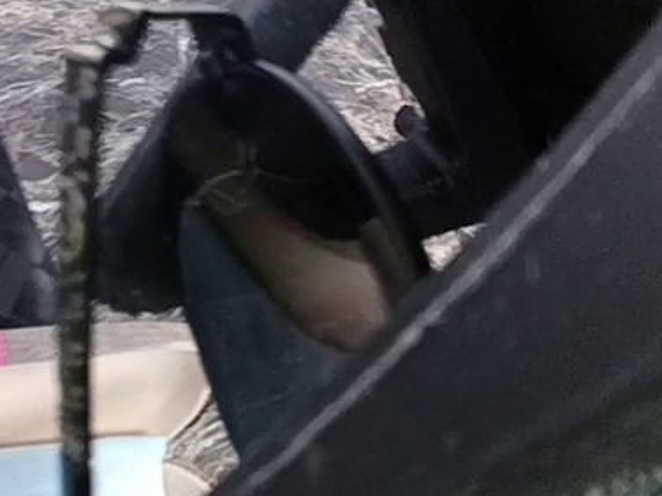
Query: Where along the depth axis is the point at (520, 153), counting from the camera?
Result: 0.099 meters
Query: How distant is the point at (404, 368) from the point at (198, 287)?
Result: 0.048 meters
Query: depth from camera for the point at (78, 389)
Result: 0.060 meters
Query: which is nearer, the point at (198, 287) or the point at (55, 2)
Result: the point at (198, 287)
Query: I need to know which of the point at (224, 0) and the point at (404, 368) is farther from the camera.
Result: the point at (224, 0)
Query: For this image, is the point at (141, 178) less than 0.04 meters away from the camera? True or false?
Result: false
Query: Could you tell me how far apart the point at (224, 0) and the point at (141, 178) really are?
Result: 0.336 meters
